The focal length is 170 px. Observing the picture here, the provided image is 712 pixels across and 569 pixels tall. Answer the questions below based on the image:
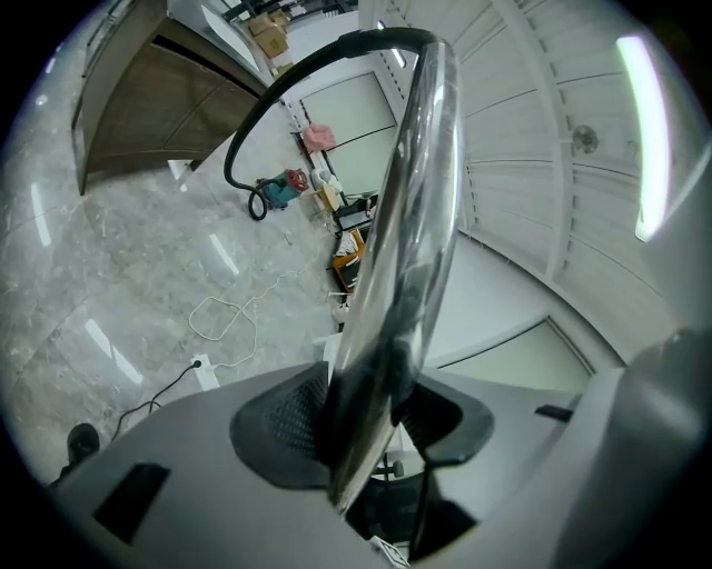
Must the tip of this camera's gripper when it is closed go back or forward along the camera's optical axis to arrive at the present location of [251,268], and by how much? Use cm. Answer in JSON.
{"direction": "forward", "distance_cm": 103.5}

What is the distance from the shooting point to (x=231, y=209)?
1.06 meters

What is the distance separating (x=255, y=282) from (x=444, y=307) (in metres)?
2.00

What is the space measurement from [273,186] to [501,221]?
319.4 centimetres

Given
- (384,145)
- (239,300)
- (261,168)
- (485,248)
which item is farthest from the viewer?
(384,145)

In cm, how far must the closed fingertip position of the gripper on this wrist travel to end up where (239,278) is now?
121.6

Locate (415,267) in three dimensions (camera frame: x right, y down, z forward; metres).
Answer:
(0.023, -0.007, 0.067)

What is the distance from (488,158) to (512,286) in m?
1.84

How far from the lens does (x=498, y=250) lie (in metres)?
2.12

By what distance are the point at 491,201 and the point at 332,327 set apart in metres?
3.13

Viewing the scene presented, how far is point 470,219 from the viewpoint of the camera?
2783 millimetres

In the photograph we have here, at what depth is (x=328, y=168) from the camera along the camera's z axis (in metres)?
3.98

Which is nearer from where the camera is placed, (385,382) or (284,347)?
(385,382)

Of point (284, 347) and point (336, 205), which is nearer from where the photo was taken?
point (284, 347)

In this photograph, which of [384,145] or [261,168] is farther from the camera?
[384,145]

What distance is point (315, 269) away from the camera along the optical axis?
7.454 ft

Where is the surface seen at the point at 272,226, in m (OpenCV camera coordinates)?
(-0.890, -0.595, 1.559)

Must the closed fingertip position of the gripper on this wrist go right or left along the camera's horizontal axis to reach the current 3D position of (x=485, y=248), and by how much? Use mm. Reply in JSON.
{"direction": "right", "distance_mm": 2183}

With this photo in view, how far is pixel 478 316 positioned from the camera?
160.0 cm

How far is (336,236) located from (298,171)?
8.124 ft

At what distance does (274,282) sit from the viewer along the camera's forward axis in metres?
1.36

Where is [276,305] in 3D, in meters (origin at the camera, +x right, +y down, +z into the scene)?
(-0.677, 0.174, 1.293)

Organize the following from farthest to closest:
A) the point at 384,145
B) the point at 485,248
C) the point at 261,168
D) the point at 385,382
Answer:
the point at 384,145, the point at 485,248, the point at 261,168, the point at 385,382

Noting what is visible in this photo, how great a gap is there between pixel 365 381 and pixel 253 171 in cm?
215.1

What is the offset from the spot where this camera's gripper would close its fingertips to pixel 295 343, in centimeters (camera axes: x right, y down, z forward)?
(-55.4, 46.5, 123.8)

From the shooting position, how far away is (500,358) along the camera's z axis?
1.31 m

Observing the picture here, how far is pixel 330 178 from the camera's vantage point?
146.08 inches
